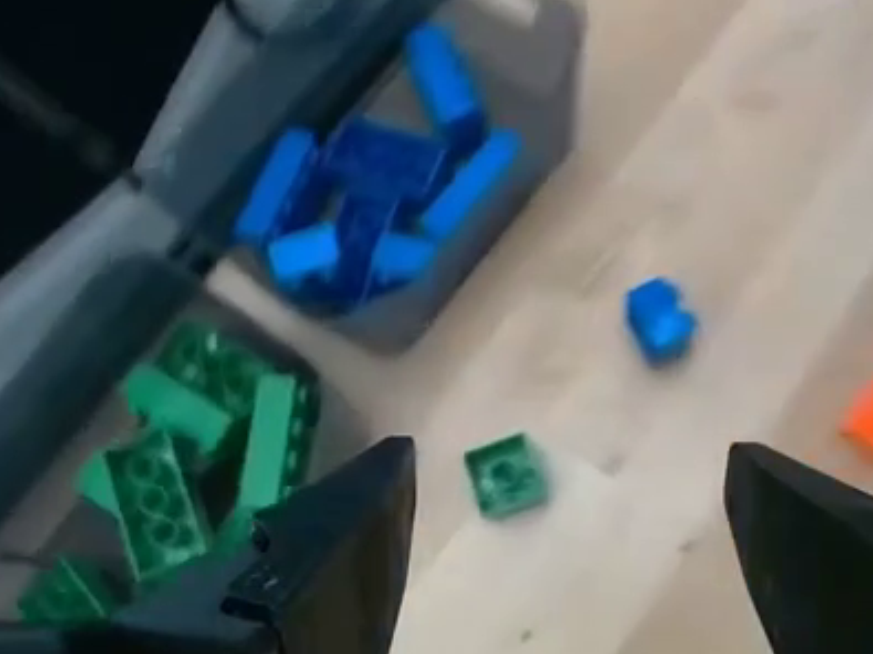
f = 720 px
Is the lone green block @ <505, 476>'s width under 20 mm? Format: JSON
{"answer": false}
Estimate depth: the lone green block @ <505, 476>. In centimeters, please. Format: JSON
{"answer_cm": 34.8}
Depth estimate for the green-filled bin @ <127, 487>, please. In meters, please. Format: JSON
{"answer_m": 0.330}
